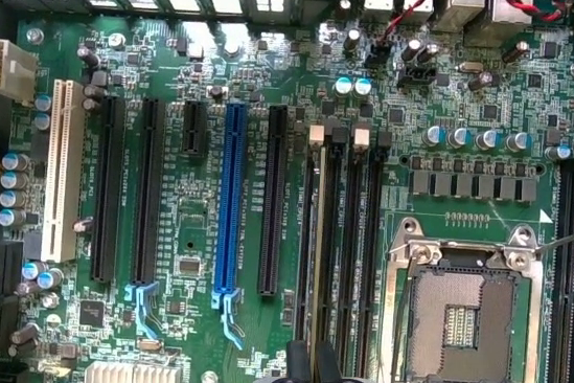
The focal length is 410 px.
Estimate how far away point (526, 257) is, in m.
0.195
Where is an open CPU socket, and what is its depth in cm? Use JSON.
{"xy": [461, 323], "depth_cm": 20.1}
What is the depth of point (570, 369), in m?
0.199
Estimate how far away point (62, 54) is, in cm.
20.7
